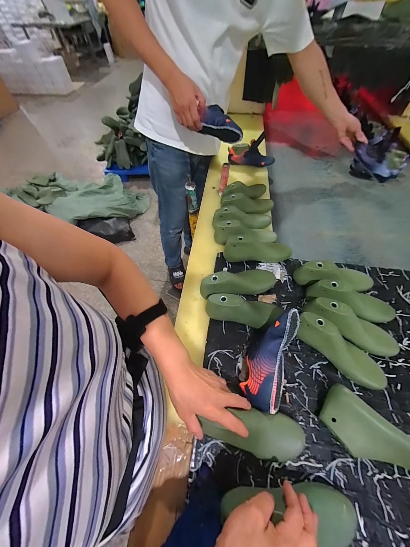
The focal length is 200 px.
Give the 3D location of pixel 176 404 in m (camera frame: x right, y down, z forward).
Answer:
(-0.043, 0.205, 0.330)

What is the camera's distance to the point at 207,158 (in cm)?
95.7

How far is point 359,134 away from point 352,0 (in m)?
0.979

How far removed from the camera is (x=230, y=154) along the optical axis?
91.5cm

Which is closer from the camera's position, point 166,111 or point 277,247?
point 277,247

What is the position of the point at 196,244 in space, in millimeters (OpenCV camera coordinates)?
(-27, -102, 681)

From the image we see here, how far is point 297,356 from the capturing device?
0.464 meters

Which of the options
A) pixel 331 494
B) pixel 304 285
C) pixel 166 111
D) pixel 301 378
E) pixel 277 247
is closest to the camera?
pixel 331 494

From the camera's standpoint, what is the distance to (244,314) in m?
0.464

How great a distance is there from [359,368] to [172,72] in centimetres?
91.3

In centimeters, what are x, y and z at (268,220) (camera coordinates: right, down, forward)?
(22.4, -18.8, 69.3)

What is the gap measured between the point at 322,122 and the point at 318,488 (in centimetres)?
153.2

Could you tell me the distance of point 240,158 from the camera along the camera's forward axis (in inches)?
35.81

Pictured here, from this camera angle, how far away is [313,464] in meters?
0.365

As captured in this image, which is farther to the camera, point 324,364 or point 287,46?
point 287,46

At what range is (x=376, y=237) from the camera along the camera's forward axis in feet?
2.454

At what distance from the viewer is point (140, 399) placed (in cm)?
32.2

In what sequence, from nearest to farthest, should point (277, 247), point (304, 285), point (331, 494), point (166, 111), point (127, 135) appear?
1. point (331, 494)
2. point (304, 285)
3. point (277, 247)
4. point (166, 111)
5. point (127, 135)

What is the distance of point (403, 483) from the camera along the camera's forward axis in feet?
1.141

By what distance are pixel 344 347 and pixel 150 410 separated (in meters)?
0.380

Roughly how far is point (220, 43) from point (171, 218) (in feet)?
2.067

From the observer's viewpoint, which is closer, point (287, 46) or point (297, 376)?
point (297, 376)

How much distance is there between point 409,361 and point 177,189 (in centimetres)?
90.8
